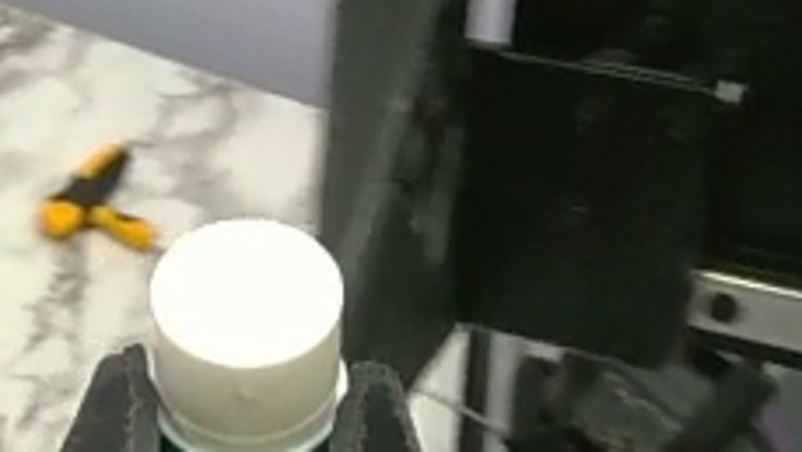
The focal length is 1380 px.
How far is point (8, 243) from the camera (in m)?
0.683
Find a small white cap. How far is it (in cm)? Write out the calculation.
Pixel: (250, 296)
Endpoints: (155, 338), (337, 338)
Size in pixels = 337 - 155 = 182 px
Actual size ≈ 1.6 cm
Distance = focal length × actual size / size in pixels = 1380 × 1.6 / 182 = 12.1 cm
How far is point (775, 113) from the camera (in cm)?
20.7
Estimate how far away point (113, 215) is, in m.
0.706
